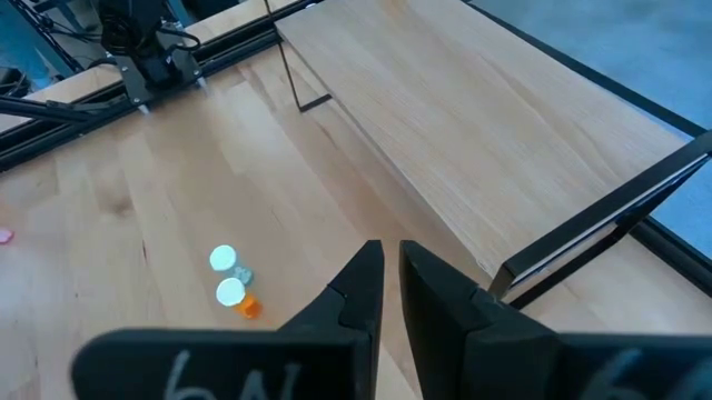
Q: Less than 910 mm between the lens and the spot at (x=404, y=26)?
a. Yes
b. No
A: a
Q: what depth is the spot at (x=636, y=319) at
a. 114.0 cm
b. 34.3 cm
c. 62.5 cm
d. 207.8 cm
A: b
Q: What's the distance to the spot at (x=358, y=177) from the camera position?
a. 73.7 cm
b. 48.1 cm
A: b
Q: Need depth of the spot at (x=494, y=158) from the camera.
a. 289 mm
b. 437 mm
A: a
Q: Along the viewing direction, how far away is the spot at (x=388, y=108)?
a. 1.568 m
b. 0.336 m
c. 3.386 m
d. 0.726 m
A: b
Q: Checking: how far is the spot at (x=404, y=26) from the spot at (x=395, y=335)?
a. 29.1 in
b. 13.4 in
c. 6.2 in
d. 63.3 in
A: b
